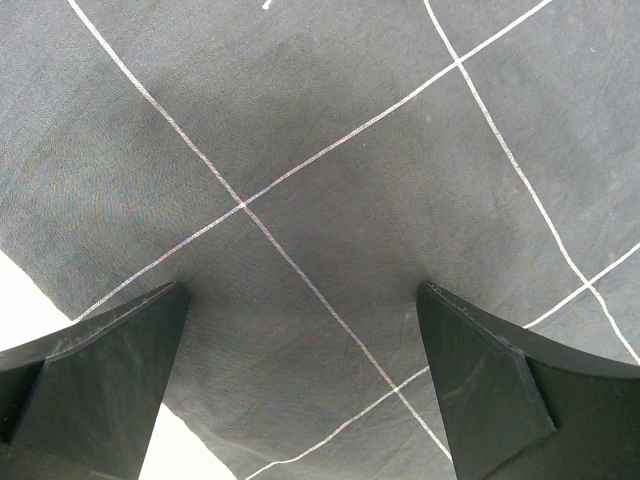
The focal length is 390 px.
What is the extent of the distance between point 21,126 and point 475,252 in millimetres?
169

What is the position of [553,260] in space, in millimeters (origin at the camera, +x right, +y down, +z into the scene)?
(95, 6, 155)

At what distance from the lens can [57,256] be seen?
142 millimetres

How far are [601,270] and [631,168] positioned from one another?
41 mm

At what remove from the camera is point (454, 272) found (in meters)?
0.152

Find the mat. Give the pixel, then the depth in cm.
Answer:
(320, 150), 13.8 cm

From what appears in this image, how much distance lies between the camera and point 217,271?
0.473 feet

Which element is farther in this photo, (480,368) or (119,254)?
(119,254)

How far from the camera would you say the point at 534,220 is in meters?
0.150

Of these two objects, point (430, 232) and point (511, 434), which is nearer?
point (511, 434)

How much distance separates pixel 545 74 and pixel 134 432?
0.174 metres

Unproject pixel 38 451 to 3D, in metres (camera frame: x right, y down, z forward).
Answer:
(-0.051, 0.038, 0.072)

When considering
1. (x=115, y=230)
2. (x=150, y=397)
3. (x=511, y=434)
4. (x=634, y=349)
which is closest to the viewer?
(x=511, y=434)

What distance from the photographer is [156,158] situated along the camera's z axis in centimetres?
13.6

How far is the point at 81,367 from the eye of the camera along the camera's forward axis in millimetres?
83

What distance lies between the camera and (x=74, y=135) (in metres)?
0.133

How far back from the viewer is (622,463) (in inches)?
2.17

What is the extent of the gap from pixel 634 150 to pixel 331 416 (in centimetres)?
15.7
